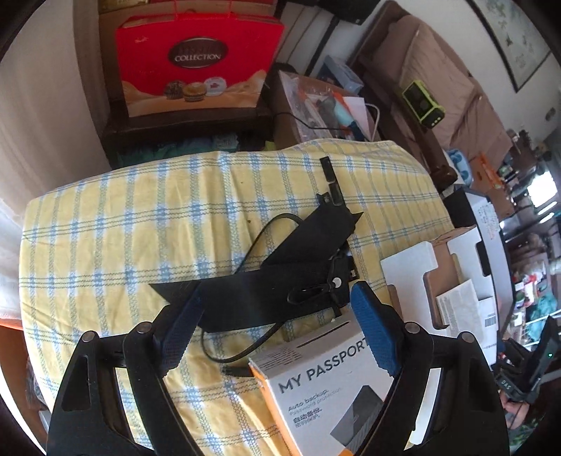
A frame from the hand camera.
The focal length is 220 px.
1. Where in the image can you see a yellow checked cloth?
x=123, y=228
